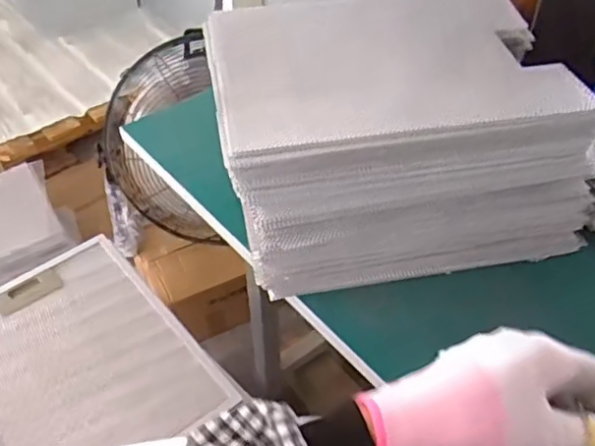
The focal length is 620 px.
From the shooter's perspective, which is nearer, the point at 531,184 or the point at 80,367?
the point at 531,184

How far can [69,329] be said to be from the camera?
2.580 ft

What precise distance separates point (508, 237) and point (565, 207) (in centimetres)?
6.2

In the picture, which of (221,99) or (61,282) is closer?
(221,99)

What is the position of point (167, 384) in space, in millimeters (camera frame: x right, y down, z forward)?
(-156, 194, 730)

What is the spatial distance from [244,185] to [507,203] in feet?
0.893

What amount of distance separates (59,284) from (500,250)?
22.52 inches

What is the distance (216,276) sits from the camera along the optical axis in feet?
4.656

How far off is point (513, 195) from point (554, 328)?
0.475ft

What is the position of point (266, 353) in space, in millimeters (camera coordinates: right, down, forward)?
(-61, 251, 1179)

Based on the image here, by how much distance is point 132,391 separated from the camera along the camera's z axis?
0.725 metres

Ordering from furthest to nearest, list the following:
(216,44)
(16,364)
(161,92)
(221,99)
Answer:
1. (161,92)
2. (16,364)
3. (216,44)
4. (221,99)

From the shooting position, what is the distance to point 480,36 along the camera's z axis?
64.3 cm

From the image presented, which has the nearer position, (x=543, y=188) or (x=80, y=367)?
(x=543, y=188)

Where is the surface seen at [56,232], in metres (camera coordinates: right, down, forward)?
(-0.577, 0.023, 1.464)

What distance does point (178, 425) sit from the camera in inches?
27.33

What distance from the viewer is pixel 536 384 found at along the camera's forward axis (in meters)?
0.346

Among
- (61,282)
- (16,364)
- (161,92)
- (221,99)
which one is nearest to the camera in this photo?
(221,99)

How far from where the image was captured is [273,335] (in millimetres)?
1170

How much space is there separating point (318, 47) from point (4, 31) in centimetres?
187.3

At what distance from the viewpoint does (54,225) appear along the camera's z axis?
147.5 cm

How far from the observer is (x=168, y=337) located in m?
0.775

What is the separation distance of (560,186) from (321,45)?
293 mm
